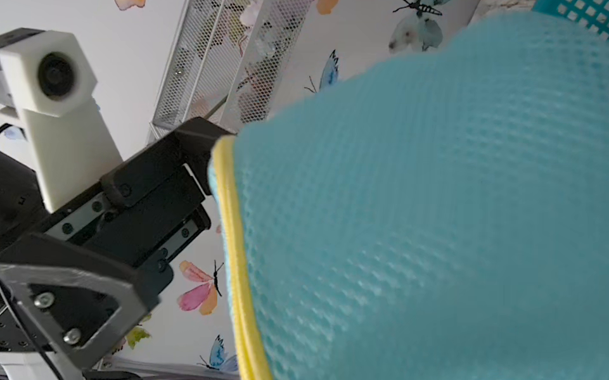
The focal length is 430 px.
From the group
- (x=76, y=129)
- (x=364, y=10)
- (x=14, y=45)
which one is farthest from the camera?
(x=364, y=10)

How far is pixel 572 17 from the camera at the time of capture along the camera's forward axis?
438 millimetres

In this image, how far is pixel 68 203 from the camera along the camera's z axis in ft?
0.696

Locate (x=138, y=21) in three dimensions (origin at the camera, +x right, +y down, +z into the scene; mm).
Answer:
(-242, -226, 615)

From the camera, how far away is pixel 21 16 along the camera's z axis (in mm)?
572

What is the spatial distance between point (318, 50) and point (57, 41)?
0.552 m

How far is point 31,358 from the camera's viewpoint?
31.3 cm

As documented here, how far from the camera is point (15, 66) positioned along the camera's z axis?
6.87 inches

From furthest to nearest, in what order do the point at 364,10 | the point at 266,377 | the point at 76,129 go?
1. the point at 364,10
2. the point at 76,129
3. the point at 266,377

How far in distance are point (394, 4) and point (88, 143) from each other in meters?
0.607

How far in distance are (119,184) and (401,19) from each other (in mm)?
620

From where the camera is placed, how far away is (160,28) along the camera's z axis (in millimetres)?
626

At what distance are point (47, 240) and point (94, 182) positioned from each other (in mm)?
52

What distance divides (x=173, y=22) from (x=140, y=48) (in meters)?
0.061

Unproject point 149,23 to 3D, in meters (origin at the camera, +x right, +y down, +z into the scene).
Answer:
(-0.227, -0.225, 0.619)

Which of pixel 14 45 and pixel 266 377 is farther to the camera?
pixel 14 45

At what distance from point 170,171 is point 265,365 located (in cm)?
17.7

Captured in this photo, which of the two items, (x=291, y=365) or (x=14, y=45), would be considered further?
(x=14, y=45)

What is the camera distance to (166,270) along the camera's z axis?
237 mm

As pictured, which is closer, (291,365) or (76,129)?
(291,365)

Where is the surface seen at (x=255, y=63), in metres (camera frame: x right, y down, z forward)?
(-0.059, -0.137, 0.507)

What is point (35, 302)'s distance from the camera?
0.558ft

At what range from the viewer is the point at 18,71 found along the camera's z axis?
0.578 feet
